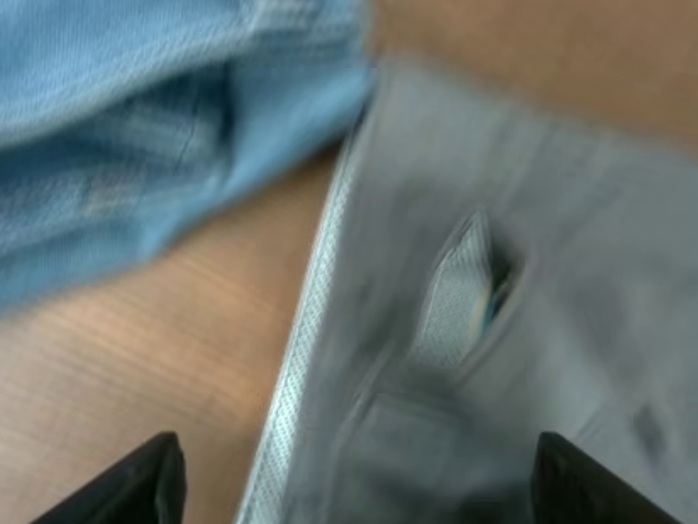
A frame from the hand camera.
Is a grey cloth in the frame? Write 1 for yes and 0 for no.
1
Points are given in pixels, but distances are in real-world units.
How far does the point at <65, 377> sit from the point at <548, 406>?
Roughly 16.2 cm in a straight line.
Is the point at <402, 65> in excess of 11 cm from the lens? Write 1 for yes and 0 for no.
1
